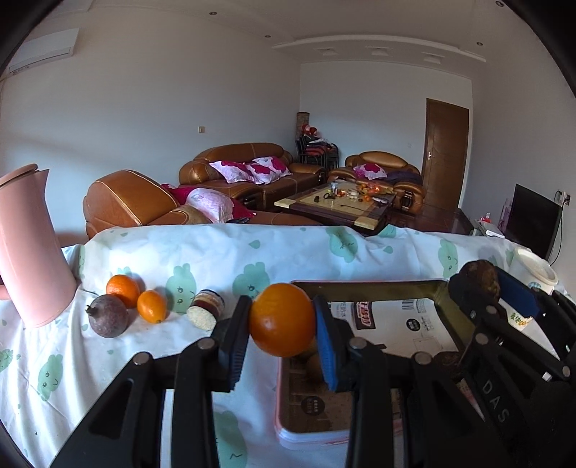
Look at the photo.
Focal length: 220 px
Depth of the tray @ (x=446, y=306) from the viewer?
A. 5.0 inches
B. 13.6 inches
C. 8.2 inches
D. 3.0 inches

C

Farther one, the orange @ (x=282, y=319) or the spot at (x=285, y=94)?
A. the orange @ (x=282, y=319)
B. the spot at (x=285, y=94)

B

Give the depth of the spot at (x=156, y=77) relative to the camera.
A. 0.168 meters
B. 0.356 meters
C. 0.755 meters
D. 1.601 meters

D

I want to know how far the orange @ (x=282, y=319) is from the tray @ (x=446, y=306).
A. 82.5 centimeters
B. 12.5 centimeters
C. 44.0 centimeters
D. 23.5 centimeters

D

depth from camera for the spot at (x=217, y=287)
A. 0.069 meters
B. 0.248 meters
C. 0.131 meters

B

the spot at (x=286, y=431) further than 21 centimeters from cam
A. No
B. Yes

A

